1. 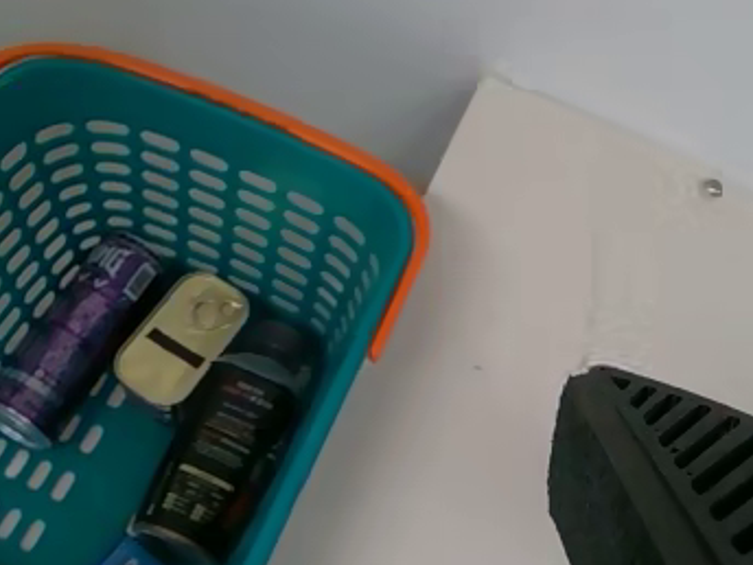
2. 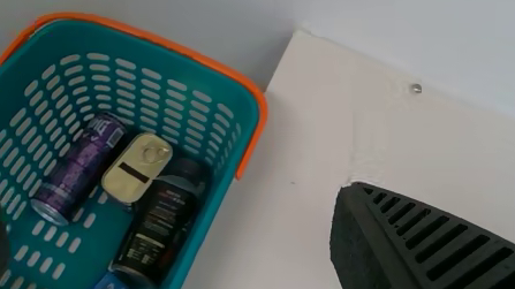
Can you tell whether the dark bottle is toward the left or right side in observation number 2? left
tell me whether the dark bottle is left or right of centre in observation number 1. left
